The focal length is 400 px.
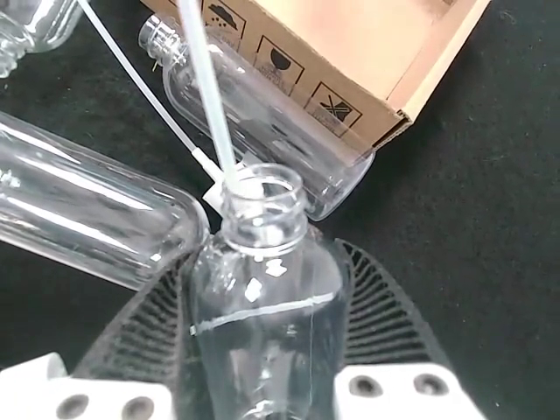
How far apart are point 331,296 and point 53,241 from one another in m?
0.113

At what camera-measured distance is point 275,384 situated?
0.114m

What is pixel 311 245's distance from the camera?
0.392ft

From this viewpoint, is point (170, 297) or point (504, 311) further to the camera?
point (504, 311)

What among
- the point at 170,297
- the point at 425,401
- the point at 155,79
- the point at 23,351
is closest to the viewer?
the point at 425,401

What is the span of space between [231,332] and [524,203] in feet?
0.658

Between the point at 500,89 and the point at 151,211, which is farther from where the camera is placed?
the point at 500,89

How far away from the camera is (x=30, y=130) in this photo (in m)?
0.168

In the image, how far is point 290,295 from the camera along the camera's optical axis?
114 mm

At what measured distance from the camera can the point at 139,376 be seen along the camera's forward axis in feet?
0.283

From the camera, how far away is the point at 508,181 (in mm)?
234

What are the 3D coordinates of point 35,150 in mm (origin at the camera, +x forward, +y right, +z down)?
(164, -98, -22)

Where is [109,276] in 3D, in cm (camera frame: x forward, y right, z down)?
(16.1, -6.6, 2.9)

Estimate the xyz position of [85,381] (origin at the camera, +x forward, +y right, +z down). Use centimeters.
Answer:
(8.1, -3.8, 3.6)

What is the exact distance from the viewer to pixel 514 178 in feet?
0.774

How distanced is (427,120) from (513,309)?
0.368ft

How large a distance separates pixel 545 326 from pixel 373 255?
0.340ft

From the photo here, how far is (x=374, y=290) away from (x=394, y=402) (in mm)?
36

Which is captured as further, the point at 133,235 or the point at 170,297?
the point at 133,235

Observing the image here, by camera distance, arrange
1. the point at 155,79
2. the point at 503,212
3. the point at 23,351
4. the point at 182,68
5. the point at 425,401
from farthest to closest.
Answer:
the point at 503,212
the point at 155,79
the point at 182,68
the point at 23,351
the point at 425,401

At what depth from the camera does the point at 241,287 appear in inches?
4.56

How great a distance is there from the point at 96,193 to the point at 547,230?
24.1cm

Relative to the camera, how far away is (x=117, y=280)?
0.161m
